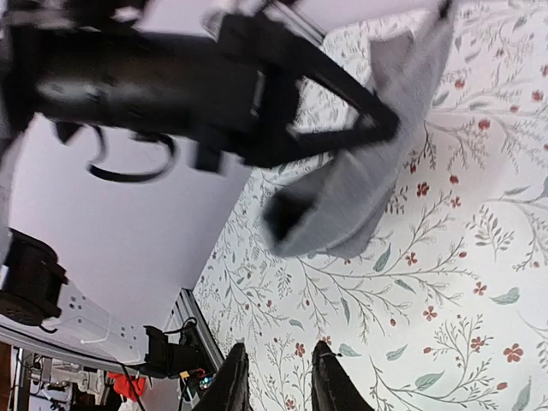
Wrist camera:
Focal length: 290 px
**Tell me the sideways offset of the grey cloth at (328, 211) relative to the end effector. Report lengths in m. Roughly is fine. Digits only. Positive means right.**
0.03

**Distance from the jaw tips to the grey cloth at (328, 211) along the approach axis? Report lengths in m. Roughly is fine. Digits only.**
0.10

